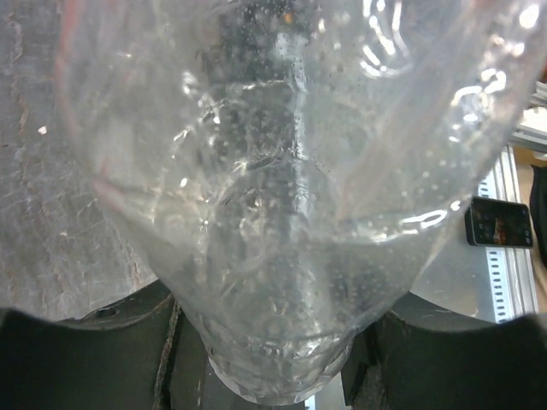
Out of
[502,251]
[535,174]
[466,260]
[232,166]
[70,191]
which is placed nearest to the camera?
[232,166]

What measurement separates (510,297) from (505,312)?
30 millimetres

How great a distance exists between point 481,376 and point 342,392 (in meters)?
0.399

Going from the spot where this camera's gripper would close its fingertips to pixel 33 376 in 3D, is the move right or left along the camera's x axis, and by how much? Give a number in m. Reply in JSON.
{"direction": "left", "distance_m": 0.028}

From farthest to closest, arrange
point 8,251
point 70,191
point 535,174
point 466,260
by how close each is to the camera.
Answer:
point 535,174 → point 466,260 → point 70,191 → point 8,251

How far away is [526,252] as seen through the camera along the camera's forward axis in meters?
0.599

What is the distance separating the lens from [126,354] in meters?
0.058

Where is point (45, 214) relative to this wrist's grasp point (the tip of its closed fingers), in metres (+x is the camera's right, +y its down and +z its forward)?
(-0.205, -0.012, 0.146)

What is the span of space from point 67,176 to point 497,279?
0.626 m

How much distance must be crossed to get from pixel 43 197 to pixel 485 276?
609 mm

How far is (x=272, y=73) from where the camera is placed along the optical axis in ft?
0.184

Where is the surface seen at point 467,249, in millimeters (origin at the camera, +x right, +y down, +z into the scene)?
(300, 70, 529)

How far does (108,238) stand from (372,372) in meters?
0.297

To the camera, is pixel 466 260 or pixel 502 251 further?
pixel 502 251

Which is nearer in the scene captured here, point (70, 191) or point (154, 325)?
point (154, 325)

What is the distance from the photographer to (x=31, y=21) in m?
0.319

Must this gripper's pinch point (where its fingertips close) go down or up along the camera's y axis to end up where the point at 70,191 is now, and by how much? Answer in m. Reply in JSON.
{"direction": "up", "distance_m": 0.033}

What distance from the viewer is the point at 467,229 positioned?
21.02 inches

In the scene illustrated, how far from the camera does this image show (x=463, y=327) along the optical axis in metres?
0.041

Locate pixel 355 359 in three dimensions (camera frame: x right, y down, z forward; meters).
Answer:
(0.022, 0.043, 0.093)

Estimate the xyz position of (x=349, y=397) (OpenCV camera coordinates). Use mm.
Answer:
(22, 60, 103)

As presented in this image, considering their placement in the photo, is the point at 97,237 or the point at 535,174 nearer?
the point at 97,237

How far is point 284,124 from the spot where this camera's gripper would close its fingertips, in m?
0.098

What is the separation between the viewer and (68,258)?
11.67 inches

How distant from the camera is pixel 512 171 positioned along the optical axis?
633 mm

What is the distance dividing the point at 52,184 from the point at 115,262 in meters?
0.091

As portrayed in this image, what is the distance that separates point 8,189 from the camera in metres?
0.286
